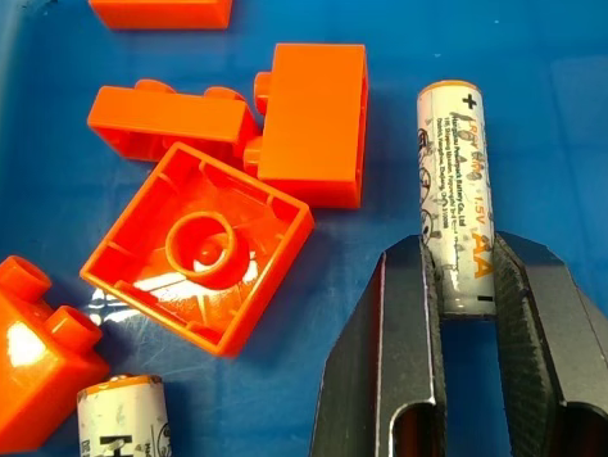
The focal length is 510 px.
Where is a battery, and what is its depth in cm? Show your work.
Location: (457, 212)
Edge pixels: (421, 202), (490, 196)
Apparent size = √((490 − 421)² + (202 − 196)²) = 69 px
True size ≈ 1.4 cm
Depth = focal length × true size / apparent size = 510 × 1.4 / 69 = 10.3 cm
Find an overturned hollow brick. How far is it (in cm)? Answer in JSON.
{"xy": [194, 244], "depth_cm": 10.5}
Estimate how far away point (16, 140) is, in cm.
12.5
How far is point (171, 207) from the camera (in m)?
0.109
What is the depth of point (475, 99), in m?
0.111
